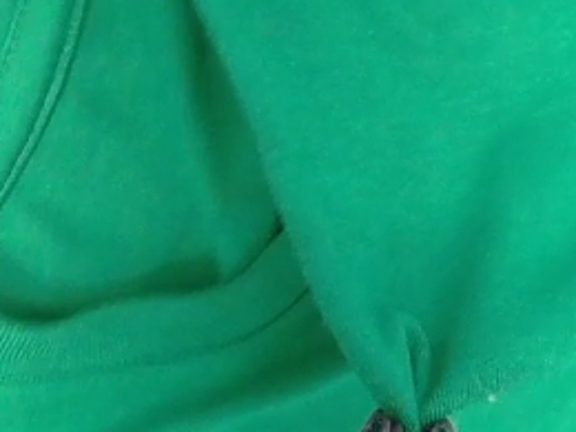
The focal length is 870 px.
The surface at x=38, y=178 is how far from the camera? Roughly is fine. About 17 cm
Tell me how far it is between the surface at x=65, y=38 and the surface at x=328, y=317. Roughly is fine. About 7 cm
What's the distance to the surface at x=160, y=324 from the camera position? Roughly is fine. About 18 cm
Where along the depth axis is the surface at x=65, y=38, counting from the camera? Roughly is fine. About 17 cm
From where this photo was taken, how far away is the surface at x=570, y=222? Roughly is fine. About 19 cm
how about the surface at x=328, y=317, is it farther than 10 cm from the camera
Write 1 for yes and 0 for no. 1
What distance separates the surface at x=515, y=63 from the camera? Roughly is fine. About 18 cm
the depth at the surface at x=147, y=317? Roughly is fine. About 18 cm
